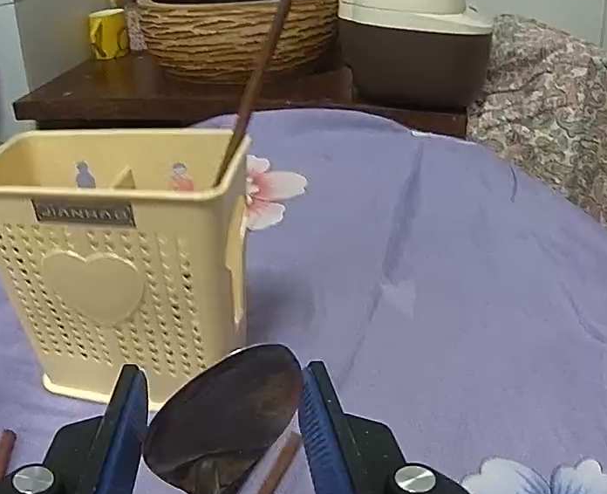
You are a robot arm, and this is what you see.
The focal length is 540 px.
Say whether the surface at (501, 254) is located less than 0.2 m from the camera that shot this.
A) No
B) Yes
A) No

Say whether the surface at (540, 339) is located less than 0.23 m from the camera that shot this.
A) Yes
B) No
B) No

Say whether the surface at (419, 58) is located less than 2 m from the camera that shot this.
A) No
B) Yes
B) Yes

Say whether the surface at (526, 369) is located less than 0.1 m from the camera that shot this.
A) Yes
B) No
B) No

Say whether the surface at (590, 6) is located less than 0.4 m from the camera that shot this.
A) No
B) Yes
A) No

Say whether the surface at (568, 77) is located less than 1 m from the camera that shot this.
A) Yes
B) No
A) Yes

